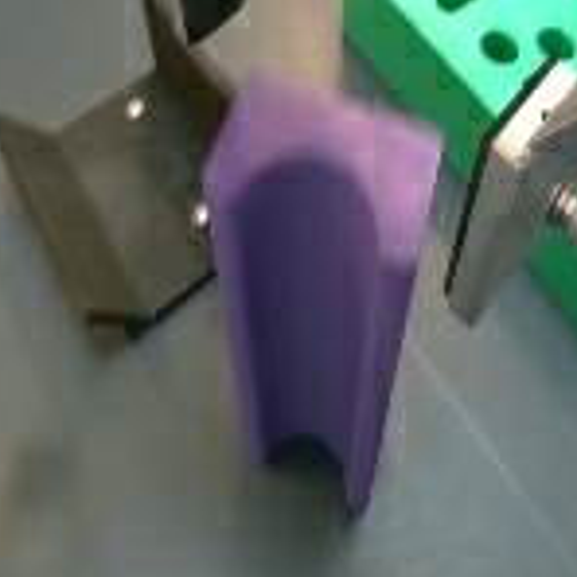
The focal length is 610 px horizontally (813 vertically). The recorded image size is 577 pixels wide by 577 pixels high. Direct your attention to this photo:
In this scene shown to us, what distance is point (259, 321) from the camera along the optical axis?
203mm

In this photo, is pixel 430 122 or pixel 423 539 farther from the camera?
pixel 430 122

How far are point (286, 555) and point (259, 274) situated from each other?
122 mm

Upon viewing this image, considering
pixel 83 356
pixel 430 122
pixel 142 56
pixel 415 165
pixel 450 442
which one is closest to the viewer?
pixel 415 165

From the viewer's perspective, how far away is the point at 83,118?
36.6 centimetres

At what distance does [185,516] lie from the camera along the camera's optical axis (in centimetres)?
27.6

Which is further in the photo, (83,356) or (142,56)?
(142,56)

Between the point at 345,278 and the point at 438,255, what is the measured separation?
0.506 ft

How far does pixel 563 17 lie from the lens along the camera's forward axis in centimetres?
33.2

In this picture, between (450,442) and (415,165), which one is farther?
(450,442)

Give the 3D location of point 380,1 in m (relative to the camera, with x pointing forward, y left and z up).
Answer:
(0.354, -0.055, 0.128)

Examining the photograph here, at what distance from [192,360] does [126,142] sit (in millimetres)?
116

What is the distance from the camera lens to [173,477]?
0.930 feet

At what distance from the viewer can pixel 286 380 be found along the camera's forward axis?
242 mm

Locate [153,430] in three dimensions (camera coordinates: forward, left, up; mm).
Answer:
(293, 64, -50)

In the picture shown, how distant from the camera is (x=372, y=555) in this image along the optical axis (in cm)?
26.8

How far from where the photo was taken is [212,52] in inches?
15.70

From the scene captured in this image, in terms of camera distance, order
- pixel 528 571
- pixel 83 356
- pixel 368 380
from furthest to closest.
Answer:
pixel 83 356
pixel 528 571
pixel 368 380

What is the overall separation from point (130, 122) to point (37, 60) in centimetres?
8.7

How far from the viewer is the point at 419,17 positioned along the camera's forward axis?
0.335 metres

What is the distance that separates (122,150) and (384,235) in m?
0.244

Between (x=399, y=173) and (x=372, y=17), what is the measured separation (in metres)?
0.234

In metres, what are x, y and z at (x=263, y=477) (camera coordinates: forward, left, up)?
(0.283, 0.011, -0.065)
